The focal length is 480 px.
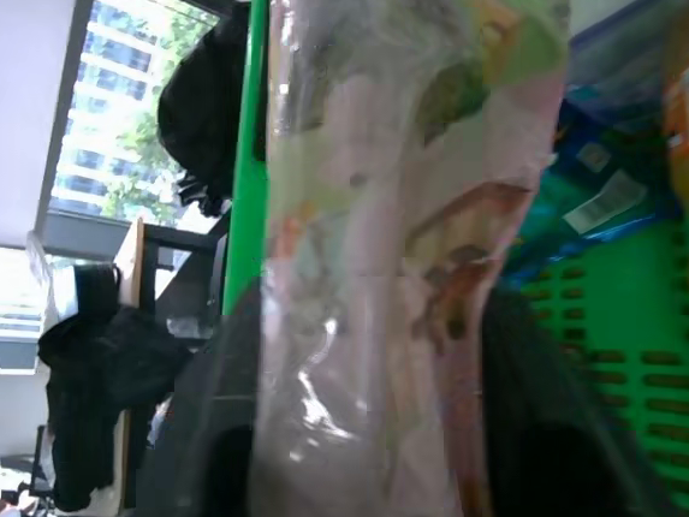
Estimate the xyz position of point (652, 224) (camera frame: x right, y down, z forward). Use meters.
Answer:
(0.141, -0.016, 0.220)

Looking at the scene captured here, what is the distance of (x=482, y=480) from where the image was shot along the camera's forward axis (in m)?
0.067

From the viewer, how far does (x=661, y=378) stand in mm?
213

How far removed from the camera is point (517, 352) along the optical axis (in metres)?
0.066

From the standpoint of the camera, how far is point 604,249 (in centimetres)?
24.3

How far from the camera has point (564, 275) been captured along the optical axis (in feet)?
0.867

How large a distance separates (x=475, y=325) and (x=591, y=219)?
8.09 inches

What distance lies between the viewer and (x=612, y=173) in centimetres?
23.4

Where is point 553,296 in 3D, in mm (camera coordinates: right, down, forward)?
(117, 21, 270)

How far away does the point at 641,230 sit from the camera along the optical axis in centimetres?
22.5

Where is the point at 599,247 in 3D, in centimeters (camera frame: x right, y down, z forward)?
(13.0, -0.6, 24.5)

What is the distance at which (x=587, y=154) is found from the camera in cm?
24.3

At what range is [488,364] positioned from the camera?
6.9cm
